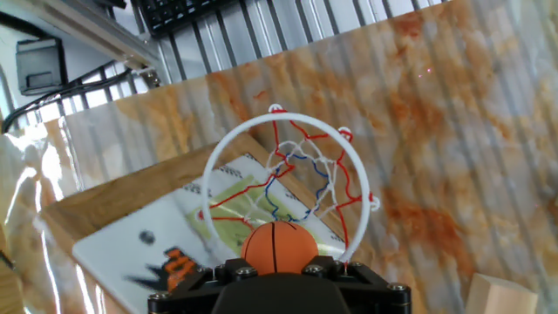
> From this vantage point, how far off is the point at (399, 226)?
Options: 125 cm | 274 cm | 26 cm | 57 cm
57 cm
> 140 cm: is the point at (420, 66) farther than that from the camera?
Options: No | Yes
No
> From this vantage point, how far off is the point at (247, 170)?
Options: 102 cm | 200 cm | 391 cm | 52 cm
52 cm
